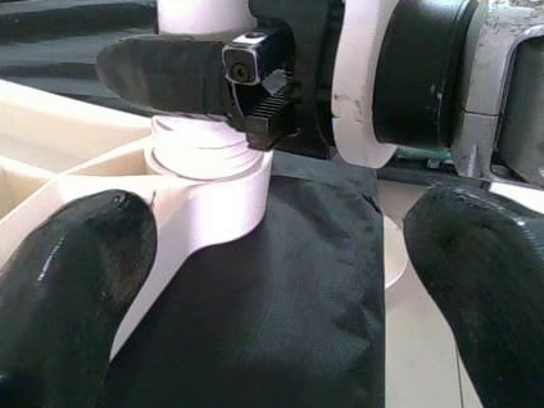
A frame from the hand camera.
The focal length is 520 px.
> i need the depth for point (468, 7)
About 129 mm.
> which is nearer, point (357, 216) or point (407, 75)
It's point (407, 75).
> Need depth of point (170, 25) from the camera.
The camera is 178 mm from point (170, 25).
